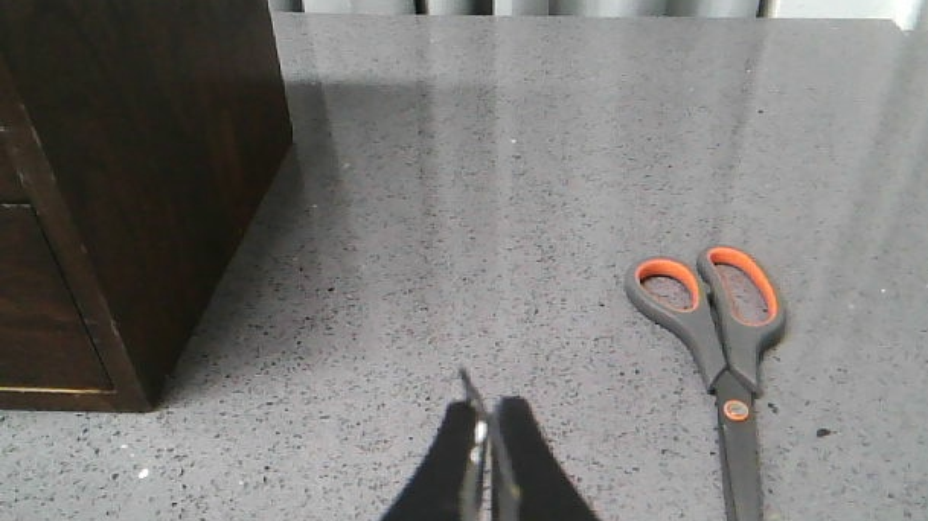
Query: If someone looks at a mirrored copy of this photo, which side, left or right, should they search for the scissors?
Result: Left.
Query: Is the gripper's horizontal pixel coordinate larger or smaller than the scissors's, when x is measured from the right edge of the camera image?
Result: Larger.
